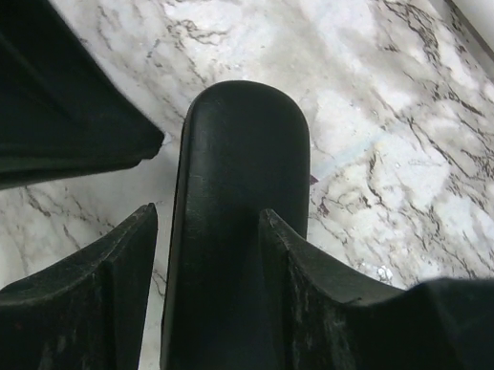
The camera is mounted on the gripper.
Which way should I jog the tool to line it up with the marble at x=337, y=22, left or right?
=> Right.
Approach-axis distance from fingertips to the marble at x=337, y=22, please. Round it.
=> 5 inches.
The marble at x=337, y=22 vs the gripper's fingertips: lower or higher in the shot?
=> Higher.
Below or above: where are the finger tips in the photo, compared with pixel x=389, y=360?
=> Above.
